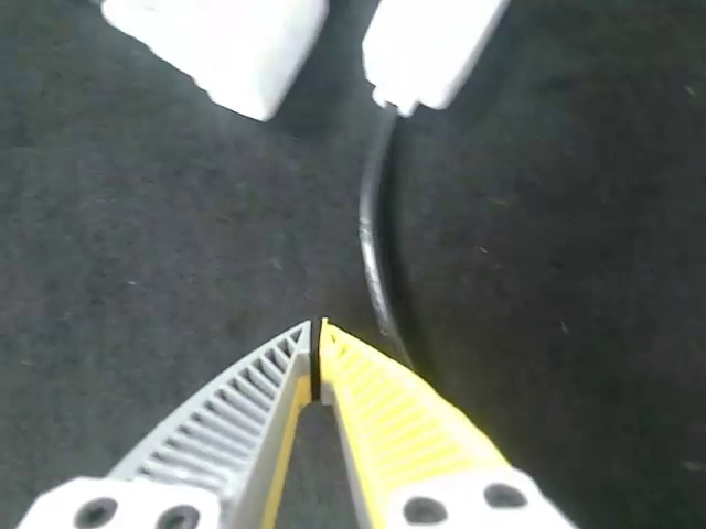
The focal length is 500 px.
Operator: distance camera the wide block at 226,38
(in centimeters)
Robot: 14.7
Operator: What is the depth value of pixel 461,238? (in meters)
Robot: 0.149
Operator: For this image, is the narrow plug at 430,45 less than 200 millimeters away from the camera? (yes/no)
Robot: Yes.
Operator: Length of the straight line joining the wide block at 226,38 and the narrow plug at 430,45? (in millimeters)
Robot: 59
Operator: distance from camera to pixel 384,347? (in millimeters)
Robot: 145
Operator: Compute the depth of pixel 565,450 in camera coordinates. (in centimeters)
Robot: 13.5
